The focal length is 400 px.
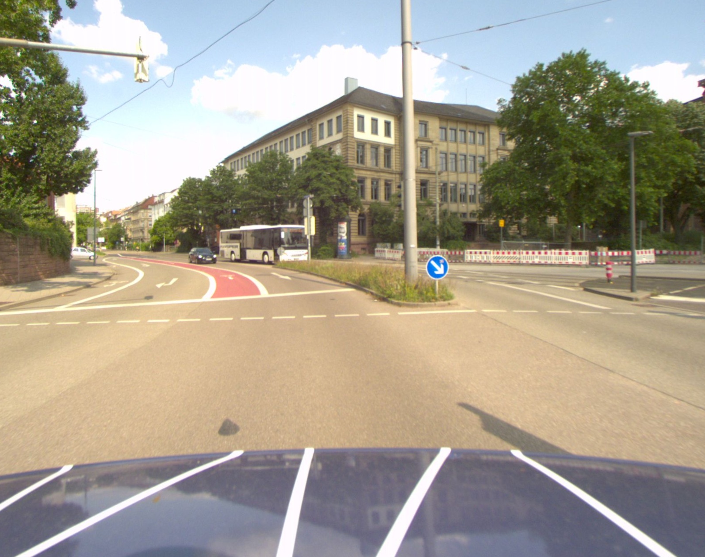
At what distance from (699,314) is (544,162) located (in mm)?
37687

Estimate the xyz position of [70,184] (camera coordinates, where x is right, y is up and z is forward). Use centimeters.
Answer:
(-2051, 678, 2668)

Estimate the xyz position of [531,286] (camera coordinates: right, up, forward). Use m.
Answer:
(7.13, -0.25, 17.30)

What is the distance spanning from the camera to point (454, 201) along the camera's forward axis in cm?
5954

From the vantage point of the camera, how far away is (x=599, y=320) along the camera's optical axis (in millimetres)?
9741

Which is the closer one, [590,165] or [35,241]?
[35,241]

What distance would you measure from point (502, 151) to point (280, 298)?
58.4 m

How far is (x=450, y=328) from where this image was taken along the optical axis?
861 cm

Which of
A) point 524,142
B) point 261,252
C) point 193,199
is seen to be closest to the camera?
point 261,252

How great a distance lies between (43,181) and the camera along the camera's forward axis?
28.0m

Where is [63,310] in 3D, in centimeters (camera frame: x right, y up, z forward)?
(-866, -98, 1127)

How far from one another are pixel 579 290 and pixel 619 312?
4.85 metres

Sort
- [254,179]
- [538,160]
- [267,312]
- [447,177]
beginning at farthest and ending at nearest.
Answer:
1. [447,177]
2. [254,179]
3. [538,160]
4. [267,312]

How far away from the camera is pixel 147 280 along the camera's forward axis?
21399 mm

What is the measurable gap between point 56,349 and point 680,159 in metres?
47.4

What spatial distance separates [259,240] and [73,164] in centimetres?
1648

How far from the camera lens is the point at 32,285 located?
17.4 meters

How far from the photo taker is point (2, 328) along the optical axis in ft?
29.1

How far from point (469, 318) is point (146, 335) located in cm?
698

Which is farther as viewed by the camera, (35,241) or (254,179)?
(254,179)

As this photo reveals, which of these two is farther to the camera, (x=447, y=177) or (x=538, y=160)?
(x=447, y=177)

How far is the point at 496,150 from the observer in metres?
61.7

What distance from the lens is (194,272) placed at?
26.0 metres
